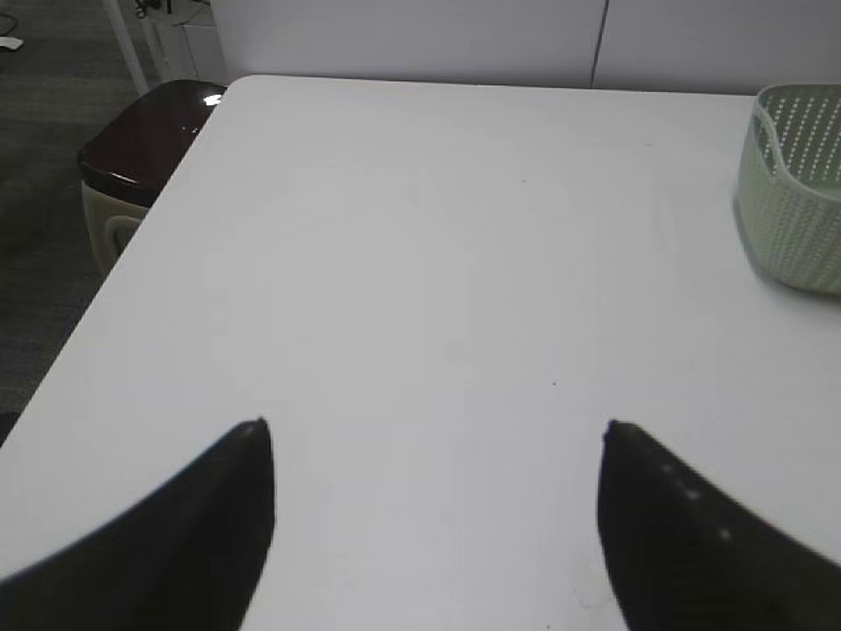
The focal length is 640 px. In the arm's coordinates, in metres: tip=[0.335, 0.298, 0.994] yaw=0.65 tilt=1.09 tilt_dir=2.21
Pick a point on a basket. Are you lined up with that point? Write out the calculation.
Basket: pixel (794, 183)
Spot straight below the gripper: below the picture
Error right in the picture ≈ 0.234 m
Error up in the picture ≈ 0.270 m
Picture right, in the arm's axes = (cos(yaw), sin(yaw)) = (cos(0.65), sin(0.65)) = (0.796, 0.605)
Picture up, in the arm's axes = (-sin(yaw), cos(yaw)) = (-0.605, 0.796)
Move = error right * picture right + error up * picture up = 0.234 * (0.796, 0.605) + 0.270 * (-0.605, 0.796) = (0.023, 0.356) m
New position = tip + move = (0.335, 0.298) + (0.023, 0.356) = (0.358, 0.654) m
Distance to move = sqrt(0.023^2 + 0.356^2) = 0.357 m
Lined up (within 0.02 m)? 0.357 >= 0.02, so no
